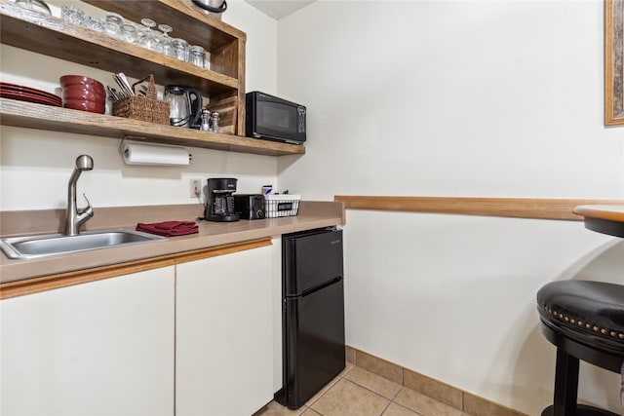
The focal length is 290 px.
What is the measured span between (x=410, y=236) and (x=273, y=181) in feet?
3.78

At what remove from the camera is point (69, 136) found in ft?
4.36

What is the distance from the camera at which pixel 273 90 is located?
2.29 m

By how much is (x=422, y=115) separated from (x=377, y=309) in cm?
116

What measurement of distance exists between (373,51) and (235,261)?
149 centimetres

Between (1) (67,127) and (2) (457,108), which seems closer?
(1) (67,127)

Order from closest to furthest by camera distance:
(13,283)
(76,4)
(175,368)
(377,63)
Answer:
(13,283)
(175,368)
(76,4)
(377,63)

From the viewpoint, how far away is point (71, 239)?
1.23 metres

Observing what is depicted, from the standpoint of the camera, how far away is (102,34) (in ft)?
3.89

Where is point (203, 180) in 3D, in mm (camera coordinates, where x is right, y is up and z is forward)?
(-683, 171, 1852)

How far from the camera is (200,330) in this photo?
1137 mm

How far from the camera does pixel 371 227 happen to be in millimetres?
1805

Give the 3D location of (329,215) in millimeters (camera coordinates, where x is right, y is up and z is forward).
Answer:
(113, -52, 1960)

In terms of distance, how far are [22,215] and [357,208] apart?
161cm

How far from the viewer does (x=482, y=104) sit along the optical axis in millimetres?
1434

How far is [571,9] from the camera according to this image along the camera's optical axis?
1.21m

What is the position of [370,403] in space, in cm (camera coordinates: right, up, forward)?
(30, -102, 153)

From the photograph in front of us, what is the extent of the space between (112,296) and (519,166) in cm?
169

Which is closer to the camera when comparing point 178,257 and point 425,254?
point 178,257

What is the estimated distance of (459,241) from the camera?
1.50 m

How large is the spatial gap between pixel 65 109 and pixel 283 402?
162cm

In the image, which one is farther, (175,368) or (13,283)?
(175,368)

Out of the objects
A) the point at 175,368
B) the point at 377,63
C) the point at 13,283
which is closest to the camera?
the point at 13,283
